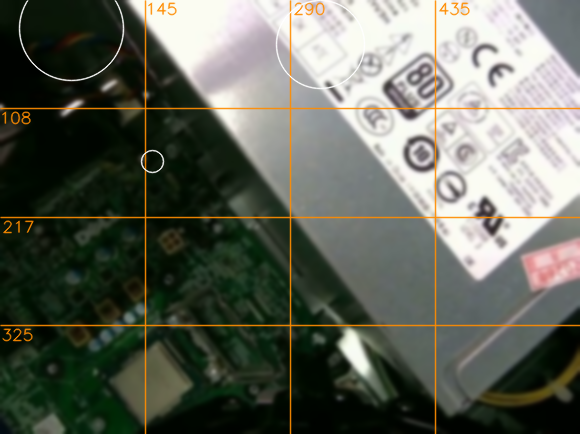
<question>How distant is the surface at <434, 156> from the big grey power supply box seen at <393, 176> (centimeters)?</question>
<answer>0.9</answer>
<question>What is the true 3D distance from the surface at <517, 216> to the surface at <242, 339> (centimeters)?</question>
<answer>16.3</answer>
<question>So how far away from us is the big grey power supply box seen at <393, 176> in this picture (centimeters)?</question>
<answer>7.0</answer>
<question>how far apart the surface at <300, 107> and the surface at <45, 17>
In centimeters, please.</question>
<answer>11.2</answer>
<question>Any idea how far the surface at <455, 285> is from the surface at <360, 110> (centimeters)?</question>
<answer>3.7</answer>
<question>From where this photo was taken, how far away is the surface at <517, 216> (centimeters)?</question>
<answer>7.1</answer>
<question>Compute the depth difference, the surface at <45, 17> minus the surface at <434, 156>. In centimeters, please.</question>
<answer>5.5</answer>
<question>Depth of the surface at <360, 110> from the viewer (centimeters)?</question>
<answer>7.1</answer>
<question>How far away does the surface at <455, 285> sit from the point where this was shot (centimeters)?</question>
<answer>6.9</answer>
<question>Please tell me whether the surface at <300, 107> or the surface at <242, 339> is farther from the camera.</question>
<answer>surface at <242, 339></answer>
